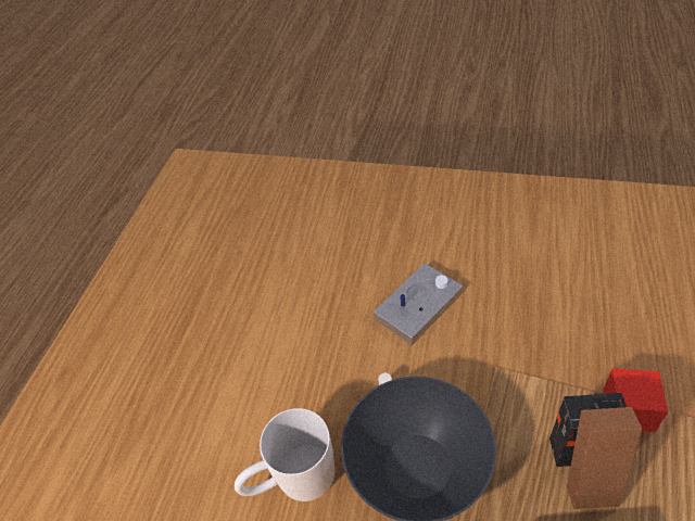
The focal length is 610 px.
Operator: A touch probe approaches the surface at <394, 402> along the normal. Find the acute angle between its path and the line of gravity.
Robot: 55 degrees
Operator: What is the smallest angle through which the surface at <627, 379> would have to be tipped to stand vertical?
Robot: 90 degrees
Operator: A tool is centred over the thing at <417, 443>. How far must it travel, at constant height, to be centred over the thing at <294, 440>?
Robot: 0.136m
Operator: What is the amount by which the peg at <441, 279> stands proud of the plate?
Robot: 0.010m
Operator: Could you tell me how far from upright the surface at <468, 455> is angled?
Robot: 42 degrees
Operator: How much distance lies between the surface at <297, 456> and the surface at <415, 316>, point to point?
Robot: 0.250m
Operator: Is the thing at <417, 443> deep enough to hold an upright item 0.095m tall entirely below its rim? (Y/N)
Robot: N
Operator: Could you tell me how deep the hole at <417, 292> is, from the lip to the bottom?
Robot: 0.004m
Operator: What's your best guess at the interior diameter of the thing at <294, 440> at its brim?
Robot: 0.076m
